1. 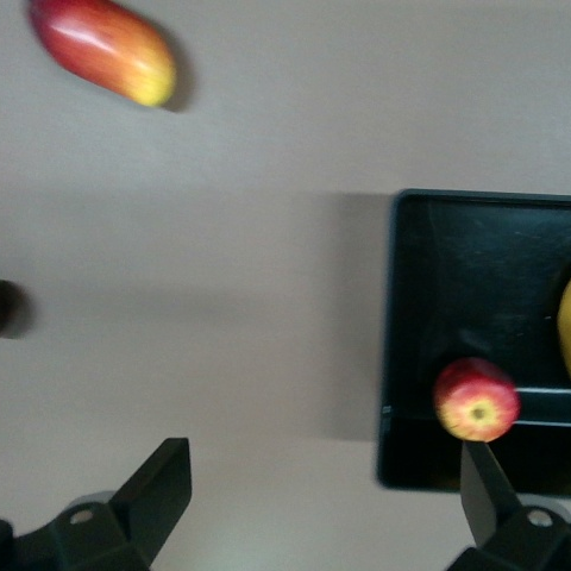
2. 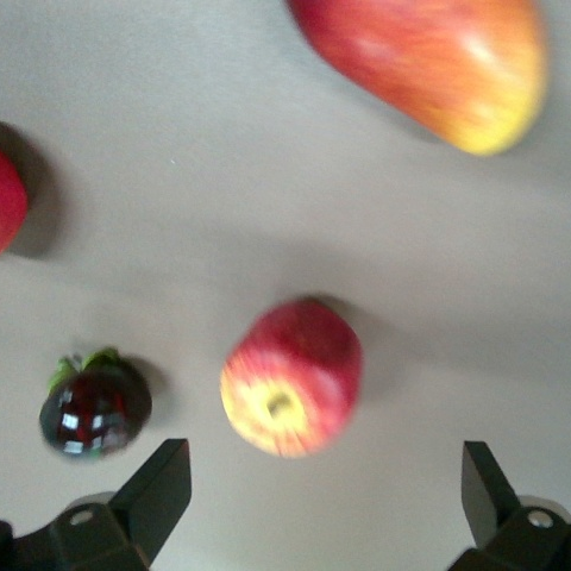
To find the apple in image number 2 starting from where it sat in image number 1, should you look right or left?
left
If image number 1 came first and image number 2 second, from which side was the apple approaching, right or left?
right
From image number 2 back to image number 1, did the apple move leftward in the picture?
no
